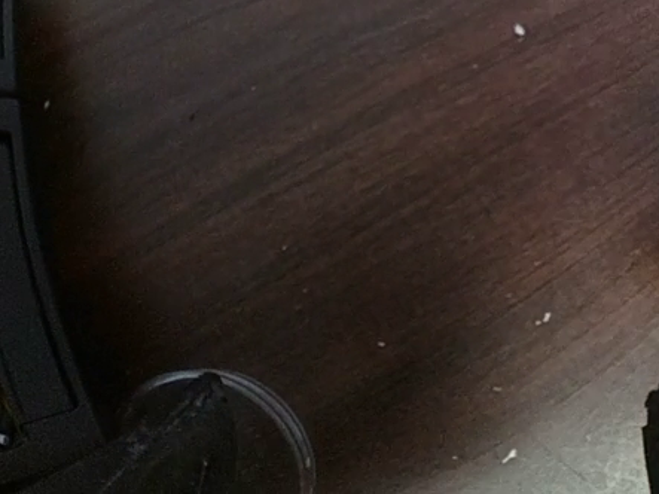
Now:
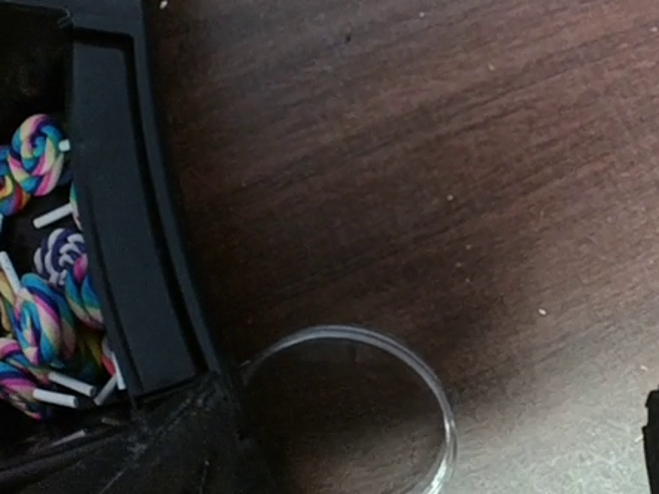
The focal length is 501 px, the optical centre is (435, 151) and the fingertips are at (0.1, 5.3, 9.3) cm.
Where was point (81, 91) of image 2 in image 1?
out of view
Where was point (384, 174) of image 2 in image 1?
[226, 233]
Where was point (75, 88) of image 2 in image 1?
out of view
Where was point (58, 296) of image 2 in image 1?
out of view
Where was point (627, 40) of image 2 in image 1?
[446, 81]
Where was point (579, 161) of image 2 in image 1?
[403, 200]
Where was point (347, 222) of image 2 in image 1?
[198, 278]
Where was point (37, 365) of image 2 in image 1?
out of view
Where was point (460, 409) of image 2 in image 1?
[317, 442]
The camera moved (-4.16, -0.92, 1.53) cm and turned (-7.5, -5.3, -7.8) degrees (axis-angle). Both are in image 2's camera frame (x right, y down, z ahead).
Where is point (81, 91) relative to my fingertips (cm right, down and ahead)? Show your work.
In image 1: out of view, so can't triangulate
Estimated depth ≈ 10.3 cm
Right of the camera ≈ -8.8 cm
Down from the camera ≈ -1.5 cm
From the fingertips = (right, down, depth) − fingertips = (-8.8, -1.5, 10.3) − (0.1, 5.3, 9.3) = (-8.9, -6.8, 1.0) cm
Between the fingers? no
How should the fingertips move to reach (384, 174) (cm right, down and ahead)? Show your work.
In image 1: (226, 233)
Lens distortion: too large to triangulate
Estimated depth ≈ 14.9 cm
Right of the camera = (x − centre x) × depth ÷ focal length = (384 − 435) × 14.9 ÷ 501 = -1.5 cm
Down from the camera = (y − centre y) × depth ÷ focal length = (174 − 151) × 14.9 ÷ 501 = 0.7 cm
From the fingertips = (right, down, depth) − fingertips = (-1.5, 0.7, 14.9) − (0.1, 5.3, 9.3) = (-1.6, -4.6, 5.6) cm
Between the fingers? no
